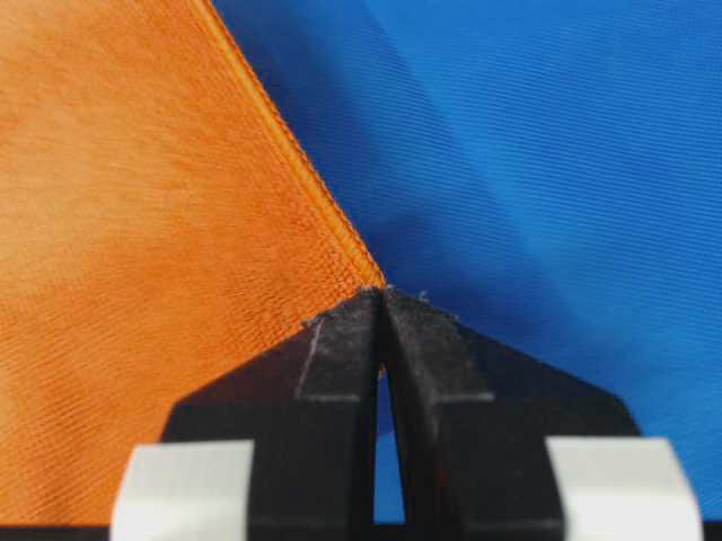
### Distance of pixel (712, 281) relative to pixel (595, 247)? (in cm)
3.1 cm

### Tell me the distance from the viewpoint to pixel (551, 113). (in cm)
20.5 cm

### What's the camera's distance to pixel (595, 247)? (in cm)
19.4 cm

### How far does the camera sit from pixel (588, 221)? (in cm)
19.6 cm

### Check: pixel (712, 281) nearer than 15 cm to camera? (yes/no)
No

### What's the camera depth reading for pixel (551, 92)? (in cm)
20.7 cm

